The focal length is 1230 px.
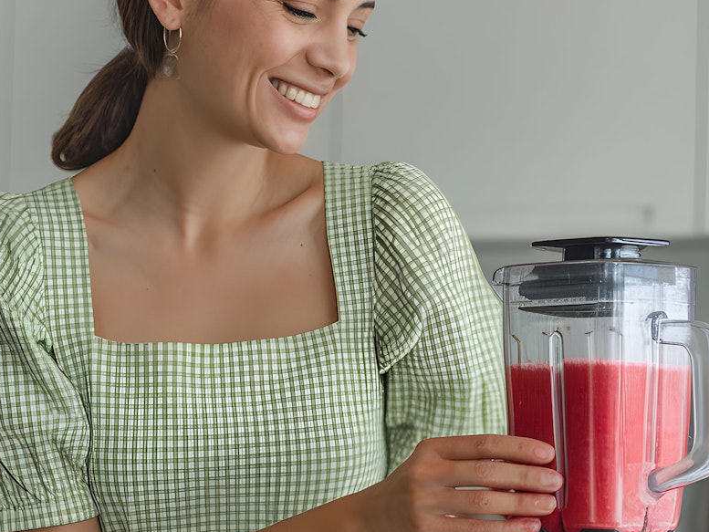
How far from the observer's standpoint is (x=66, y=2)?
2.12 metres

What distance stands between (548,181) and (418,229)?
1.04 meters

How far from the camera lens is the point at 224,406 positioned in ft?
2.82

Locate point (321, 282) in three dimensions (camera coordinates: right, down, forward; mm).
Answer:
(-24, 12, 908)

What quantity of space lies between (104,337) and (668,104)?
1.20 m

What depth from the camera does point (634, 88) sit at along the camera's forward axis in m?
1.86

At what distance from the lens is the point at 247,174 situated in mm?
935

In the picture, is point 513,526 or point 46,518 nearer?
point 513,526

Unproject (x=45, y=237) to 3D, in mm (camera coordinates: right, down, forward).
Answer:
(-226, -21, 894)

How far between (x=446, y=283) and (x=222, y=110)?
0.65 feet

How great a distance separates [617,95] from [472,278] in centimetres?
104

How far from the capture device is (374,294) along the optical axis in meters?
0.89

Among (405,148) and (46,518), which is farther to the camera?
(405,148)

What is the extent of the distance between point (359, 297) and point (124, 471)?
21 centimetres

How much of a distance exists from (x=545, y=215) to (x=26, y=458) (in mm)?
1190

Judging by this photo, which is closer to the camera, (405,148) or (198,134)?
(198,134)

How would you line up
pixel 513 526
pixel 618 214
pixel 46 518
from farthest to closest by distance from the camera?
pixel 618 214, pixel 46 518, pixel 513 526

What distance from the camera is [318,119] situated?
2031mm

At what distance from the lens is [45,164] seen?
7.00 ft

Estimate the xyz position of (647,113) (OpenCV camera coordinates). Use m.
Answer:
(0.44, -0.23, 1.86)

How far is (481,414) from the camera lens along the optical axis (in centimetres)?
89

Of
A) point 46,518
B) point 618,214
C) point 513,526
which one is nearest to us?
point 513,526

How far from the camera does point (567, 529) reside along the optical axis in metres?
0.68
